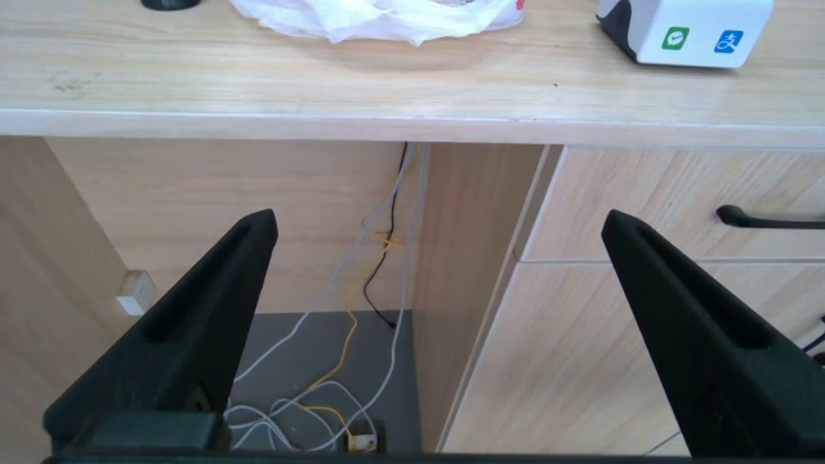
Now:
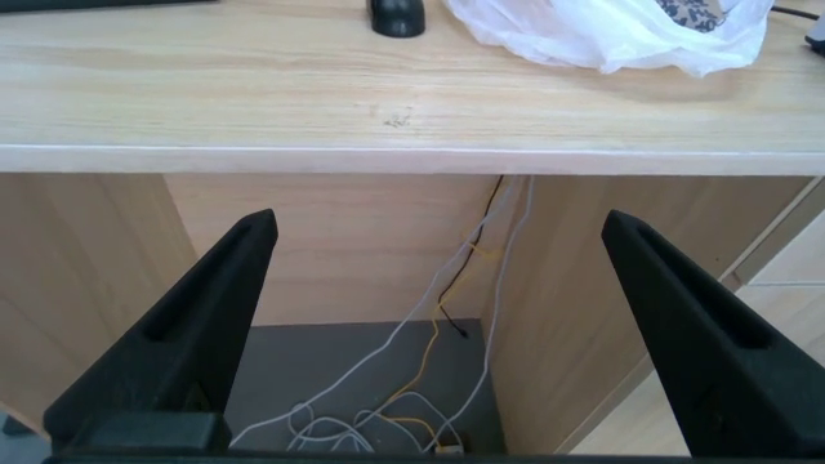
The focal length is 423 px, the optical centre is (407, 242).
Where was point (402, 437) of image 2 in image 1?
[317, 426]
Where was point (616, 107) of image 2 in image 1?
[331, 75]
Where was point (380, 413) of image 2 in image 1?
[298, 401]
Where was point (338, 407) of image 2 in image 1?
[255, 396]
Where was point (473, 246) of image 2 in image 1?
[387, 236]
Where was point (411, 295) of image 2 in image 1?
[335, 285]
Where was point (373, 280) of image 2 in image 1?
[293, 269]
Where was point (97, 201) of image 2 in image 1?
out of view
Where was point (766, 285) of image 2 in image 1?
[545, 264]
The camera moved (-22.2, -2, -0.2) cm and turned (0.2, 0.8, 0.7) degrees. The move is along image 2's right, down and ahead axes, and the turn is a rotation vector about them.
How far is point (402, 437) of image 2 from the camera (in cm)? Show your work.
In image 1: (317, 426)
Lens distortion: small
Without the rotation = (317, 426) rotated by (-0.2, -0.8, -0.7) degrees = (313, 429)
Shift in x = 313 − 402 = -89 px
Pixels from centre = 313 − 407 = -94 px
Depth = (focal length × move right − pixels from centre × move ahead) ÷ shift = (423 × (-22.2) − (-94) × (-0.2)) ÷ (-89) = (-9390.6 − 18.8) ÷ (-89) = -9409.4 ÷ (-89) = 105.7 cm
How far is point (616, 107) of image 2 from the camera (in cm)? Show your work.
In image 1: (331, 75)
Lens distortion: small
Without the rotation = (331, 75) rotated by (-0.2, -0.8, -0.7) degrees = (323, 77)
Shift in x = 323 − 616 = -293 px
Pixels from centre = 323 − 407 = -84 px
Depth = (focal length × move right − pixels from centre × move ahead) ÷ shift = (423 × (-22.2) − (-84) × (-0.2)) ÷ (-293) = (-9390.6 − 16.8) ÷ (-293) = -9407.4 ÷ (-293) = 32.1 cm
